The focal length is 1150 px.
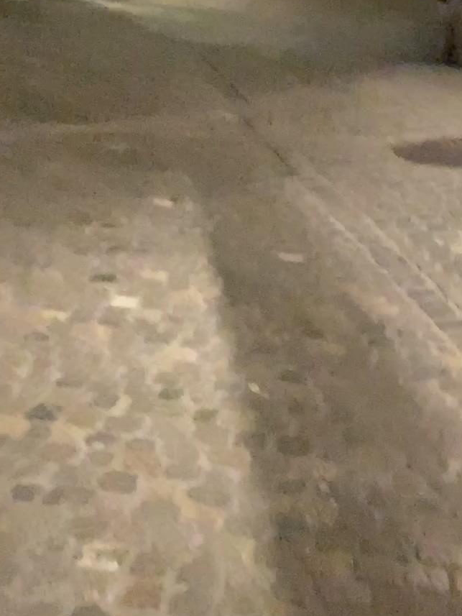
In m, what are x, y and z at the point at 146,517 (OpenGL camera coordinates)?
(-0.18, -0.45, -2.45)

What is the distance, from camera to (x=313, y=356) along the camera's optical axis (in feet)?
11.2

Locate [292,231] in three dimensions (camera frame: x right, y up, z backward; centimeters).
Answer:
(24, 30, -459)

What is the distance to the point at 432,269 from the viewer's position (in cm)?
421

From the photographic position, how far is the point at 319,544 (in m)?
2.39

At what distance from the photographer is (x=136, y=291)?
388 centimetres

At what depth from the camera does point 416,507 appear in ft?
8.41

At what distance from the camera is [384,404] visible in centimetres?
310

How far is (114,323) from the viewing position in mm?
3588

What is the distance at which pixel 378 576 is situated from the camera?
7.45 ft

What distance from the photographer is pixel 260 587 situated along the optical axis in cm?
221
